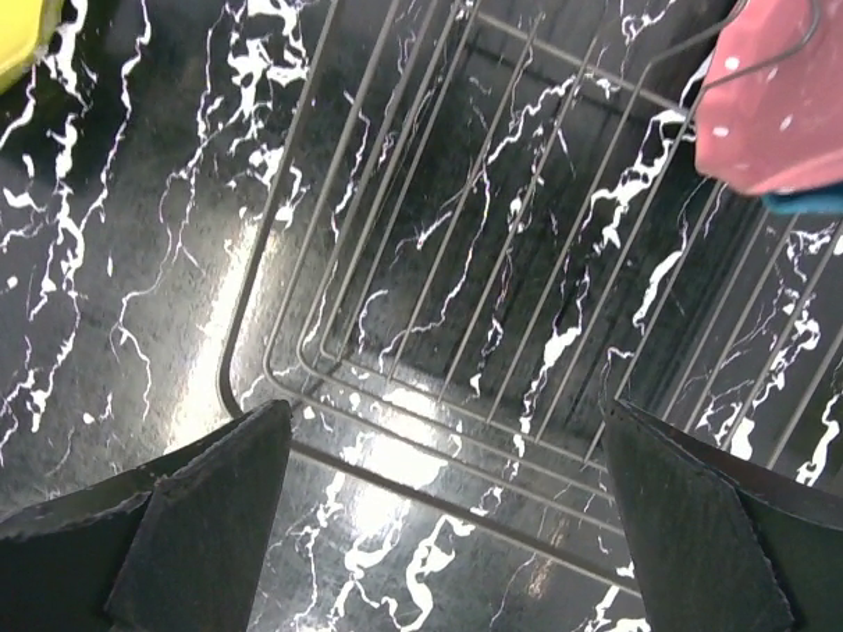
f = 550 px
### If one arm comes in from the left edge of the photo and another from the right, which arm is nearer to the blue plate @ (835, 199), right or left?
right

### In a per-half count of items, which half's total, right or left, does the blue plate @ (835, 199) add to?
right

